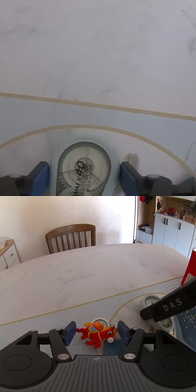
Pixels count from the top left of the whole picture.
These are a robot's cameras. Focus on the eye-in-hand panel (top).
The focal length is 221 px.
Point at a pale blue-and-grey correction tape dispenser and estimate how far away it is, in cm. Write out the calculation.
Pixel: (82, 177)
Endpoints: (50, 180), (116, 184)
Span in pixels = √((116 - 50)² + (184 - 180)²) = 66 px
True span ≈ 4.0 cm
Depth = focal length × true span / span in pixels = 221 × 4.0 / 66 = 13.4 cm
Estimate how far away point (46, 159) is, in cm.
17.6
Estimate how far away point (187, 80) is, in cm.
20.8
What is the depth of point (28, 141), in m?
0.18
